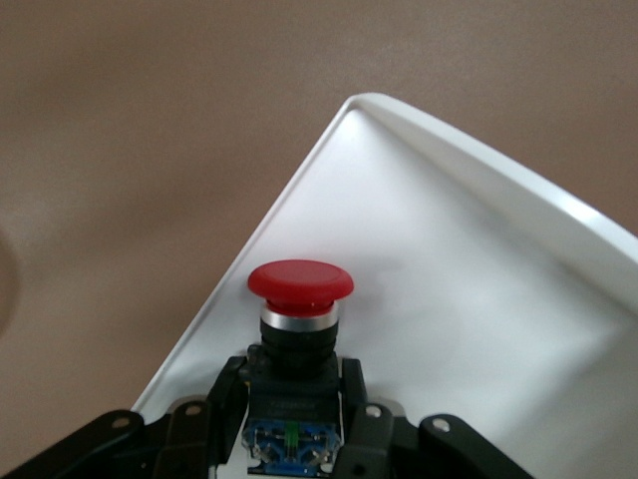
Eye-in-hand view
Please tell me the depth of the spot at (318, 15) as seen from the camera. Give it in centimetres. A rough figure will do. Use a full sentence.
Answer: The range from the camera to the spot at (318, 15) is 29 centimetres.
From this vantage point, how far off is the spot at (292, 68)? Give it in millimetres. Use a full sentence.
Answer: The z-distance from the camera to the spot at (292, 68) is 293 millimetres.
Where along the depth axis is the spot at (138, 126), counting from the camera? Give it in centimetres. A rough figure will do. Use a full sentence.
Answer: The distance from the camera to the spot at (138, 126) is 30 centimetres.
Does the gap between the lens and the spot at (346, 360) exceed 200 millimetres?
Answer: No.
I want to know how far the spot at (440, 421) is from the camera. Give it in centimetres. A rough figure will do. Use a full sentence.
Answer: The spot at (440, 421) sits 11 centimetres from the camera.
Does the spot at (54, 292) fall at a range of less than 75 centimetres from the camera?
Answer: Yes.
